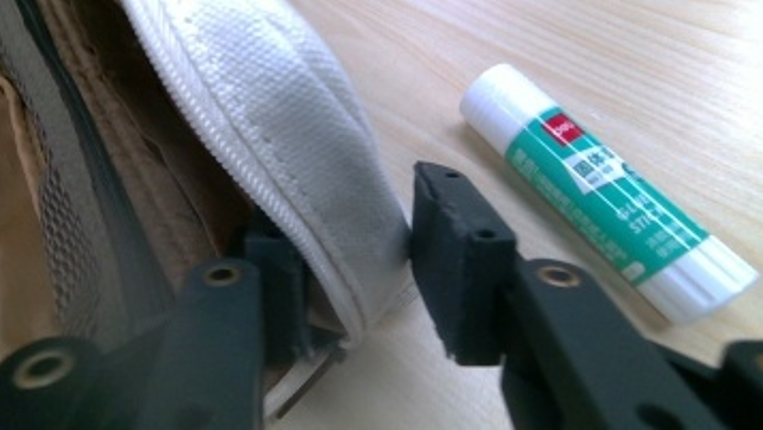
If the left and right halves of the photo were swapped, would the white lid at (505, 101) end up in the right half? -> no
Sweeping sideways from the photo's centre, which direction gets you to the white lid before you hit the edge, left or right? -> right
